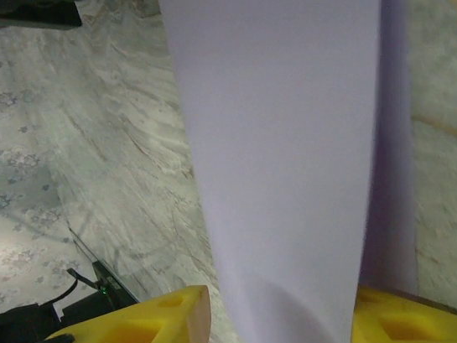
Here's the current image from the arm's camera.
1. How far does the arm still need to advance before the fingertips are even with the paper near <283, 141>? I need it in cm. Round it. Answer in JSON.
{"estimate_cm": 3}
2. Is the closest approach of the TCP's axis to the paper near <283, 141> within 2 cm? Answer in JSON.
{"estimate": false}
